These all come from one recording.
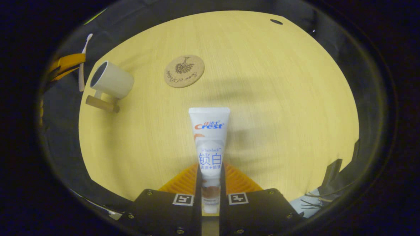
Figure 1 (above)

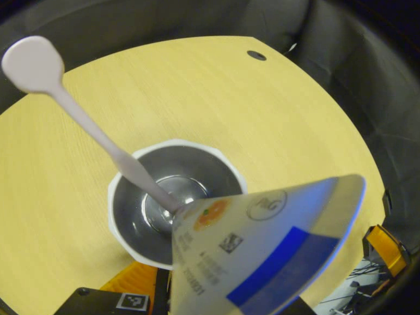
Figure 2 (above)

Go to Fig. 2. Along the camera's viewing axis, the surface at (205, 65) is 14.5 inches out.
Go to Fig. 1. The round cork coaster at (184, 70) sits 8.7 inches from the camera.
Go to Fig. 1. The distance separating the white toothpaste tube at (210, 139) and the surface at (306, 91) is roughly 9.2 inches.
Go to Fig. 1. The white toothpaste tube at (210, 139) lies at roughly 4.5 inches from the camera.
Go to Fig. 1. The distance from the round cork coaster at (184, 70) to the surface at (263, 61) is 6.9 inches.
